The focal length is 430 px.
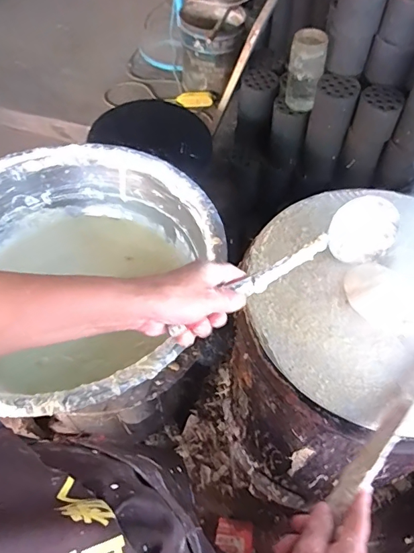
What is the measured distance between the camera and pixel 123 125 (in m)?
1.125

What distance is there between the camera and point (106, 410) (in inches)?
31.73

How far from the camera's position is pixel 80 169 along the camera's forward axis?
979 millimetres

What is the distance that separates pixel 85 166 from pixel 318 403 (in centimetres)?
72.4

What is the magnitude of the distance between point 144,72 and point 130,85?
10.5 centimetres

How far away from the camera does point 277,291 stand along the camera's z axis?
57.1 centimetres

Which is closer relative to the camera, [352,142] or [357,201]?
[357,201]

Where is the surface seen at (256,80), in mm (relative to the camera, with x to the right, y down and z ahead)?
(134, -525, 1175)

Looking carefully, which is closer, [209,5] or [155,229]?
[155,229]

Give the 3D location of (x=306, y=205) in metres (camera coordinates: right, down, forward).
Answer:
(0.153, -0.108, 0.663)

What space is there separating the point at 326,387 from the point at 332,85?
79.2 cm

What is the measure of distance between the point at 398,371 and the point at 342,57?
0.826 meters

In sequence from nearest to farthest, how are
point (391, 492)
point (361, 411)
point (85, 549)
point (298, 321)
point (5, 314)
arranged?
point (85, 549) → point (5, 314) → point (361, 411) → point (298, 321) → point (391, 492)

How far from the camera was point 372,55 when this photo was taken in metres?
1.001

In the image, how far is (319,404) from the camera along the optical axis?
0.489 metres

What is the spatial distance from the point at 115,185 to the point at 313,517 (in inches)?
31.51

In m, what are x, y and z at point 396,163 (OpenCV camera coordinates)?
(0.454, -0.270, 1.037)

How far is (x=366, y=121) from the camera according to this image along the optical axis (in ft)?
3.337

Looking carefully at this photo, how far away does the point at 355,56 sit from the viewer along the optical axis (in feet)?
3.331

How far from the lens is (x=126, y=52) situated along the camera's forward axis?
263.4 cm

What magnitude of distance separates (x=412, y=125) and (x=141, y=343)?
76.6 cm

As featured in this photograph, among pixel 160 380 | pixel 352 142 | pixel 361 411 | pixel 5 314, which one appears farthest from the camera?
pixel 352 142

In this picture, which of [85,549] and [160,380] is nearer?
[85,549]
